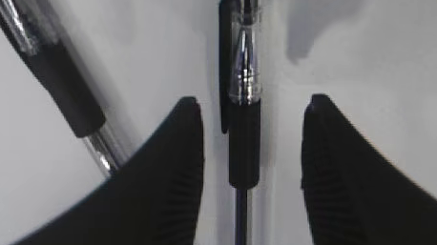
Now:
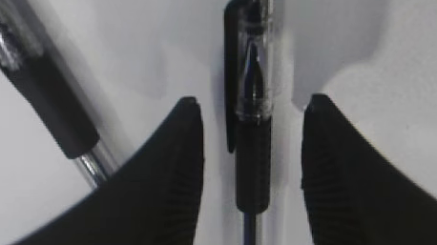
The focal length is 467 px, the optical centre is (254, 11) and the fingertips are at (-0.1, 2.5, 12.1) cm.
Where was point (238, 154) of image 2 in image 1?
[230, 135]
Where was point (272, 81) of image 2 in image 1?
[261, 65]
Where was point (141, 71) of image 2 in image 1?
[144, 57]
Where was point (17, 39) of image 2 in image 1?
[35, 28]
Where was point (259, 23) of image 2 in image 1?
[249, 14]
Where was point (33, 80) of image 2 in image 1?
[48, 65]
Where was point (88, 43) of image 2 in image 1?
[97, 30]
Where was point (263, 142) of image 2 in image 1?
[254, 122]
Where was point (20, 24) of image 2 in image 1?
[38, 15]
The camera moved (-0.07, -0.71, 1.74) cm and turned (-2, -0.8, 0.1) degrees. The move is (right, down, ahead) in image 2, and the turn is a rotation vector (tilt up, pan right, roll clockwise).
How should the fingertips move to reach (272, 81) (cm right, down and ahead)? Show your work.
Same point in image 1: (261, 65)
Lens distortion: small
Without the rotation = (261, 65) rotated by (2, 0.8, -0.1) degrees = (268, 49)
Shift in y = 49 - 81 = -32 px
Pixels from centre = 49 - 11 = 38 px
Depth = (focal length · move down - pixels from centre · move ahead) / shift = (467 · (-0.71) - 38 · 1.74) / (-32) = (-331.57 - 66.12) / (-32) = -397.69 / (-32) = 12.4 cm
Right of the camera = (x - centre x) · depth / focal length = (272 - 254) · 12.4 / 467 = 0.5 cm
Down from the camera = (y - centre y) · depth / focal length = (81 - 11) · 12.4 / 467 = 1.9 cm
Offset = (right, down, depth) - fingertips = (0.5, 1.9, 12.4) - (-0.1, 2.5, 12.1) = (0.6, -0.6, 0.3) cm
If I closed now, would that point be between the fingertips? maybe
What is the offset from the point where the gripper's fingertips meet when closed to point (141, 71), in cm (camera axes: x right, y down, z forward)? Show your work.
Same point in image 1: (144, 57)
Lens distortion: small
Without the rotation = (144, 57) rotated by (2, 0.8, -0.1) degrees = (151, 41)
Shift in y = 41 - 71 = -30 px
Pixels from centre = 41 - 11 = 30 px
Depth = (focal length · move down - pixels from centre · move ahead) / shift = (467 · (-0.71) - 30 · 1.74) / (-30) = (-331.57 - 52.2) / (-30) = -383.77 / (-30) = 12.8 cm
Right of the camera = (x - centre x) · depth / focal length = (141 - 254) · 12.8 / 467 = -3.1 cm
Down from the camera = (y - centre y) · depth / focal length = (71 - 11) · 12.8 / 467 = 1.6 cm
Offset = (right, down, depth) - fingertips = (-3.1, 1.6, 12.8) - (-0.1, 2.5, 12.1) = (-3.0, -0.9, 0.7) cm
If I closed now, would that point be between the fingertips? maybe
